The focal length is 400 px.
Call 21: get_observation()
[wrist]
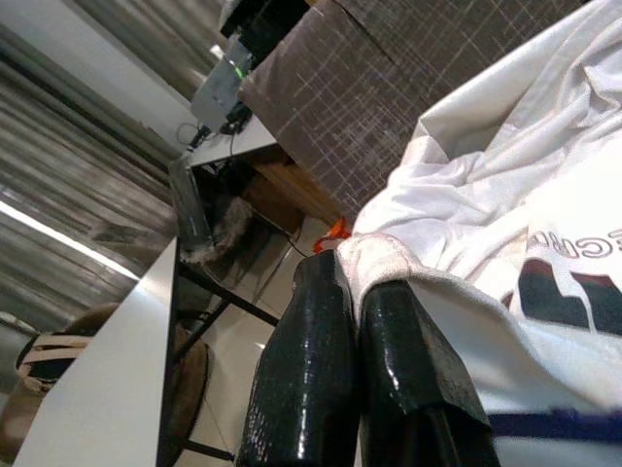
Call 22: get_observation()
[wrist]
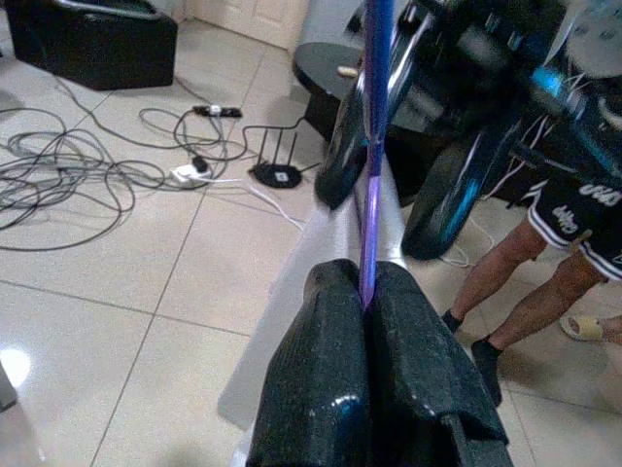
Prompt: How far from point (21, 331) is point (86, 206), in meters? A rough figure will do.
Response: 0.44

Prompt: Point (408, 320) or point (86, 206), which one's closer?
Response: point (408, 320)

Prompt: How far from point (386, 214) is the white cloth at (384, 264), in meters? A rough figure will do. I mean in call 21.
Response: 0.25

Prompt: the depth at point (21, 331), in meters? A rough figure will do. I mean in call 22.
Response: 0.89

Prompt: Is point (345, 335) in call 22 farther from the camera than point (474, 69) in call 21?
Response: no

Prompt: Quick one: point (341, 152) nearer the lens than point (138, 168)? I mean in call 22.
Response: yes

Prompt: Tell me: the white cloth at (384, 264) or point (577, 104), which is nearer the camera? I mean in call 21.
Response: white cloth at (384, 264)

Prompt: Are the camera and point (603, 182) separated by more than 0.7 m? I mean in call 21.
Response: no

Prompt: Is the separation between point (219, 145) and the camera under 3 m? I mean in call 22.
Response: yes

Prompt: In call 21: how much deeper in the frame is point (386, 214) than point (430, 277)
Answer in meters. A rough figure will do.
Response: 0.24

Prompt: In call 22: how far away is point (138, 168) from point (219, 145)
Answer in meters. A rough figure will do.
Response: 0.37

